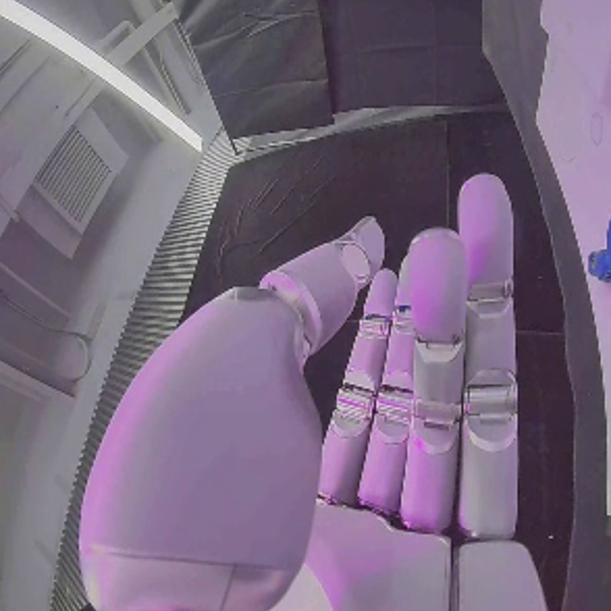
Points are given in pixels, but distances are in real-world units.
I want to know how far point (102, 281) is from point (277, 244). 1.05 m
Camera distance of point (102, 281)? 1.34 m
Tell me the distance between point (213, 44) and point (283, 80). 0.36 m
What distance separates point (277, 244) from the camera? 1.10 m
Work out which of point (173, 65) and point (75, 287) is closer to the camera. point (75, 287)
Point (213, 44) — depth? 1.07 m
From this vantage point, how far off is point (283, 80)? 1.17 m
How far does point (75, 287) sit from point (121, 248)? 0.34 m
